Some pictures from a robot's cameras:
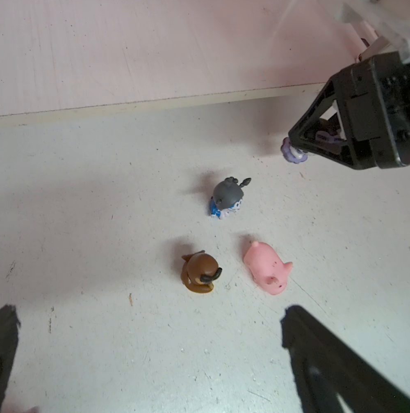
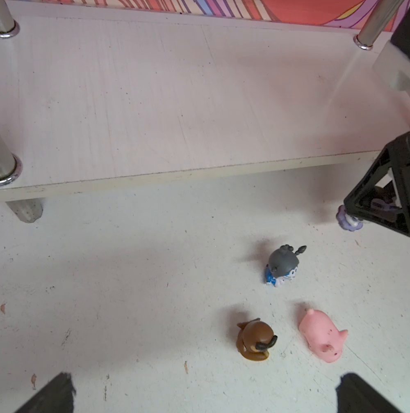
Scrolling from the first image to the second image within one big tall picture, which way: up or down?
up
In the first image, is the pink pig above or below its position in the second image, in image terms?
above
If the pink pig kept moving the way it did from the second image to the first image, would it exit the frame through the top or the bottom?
the top
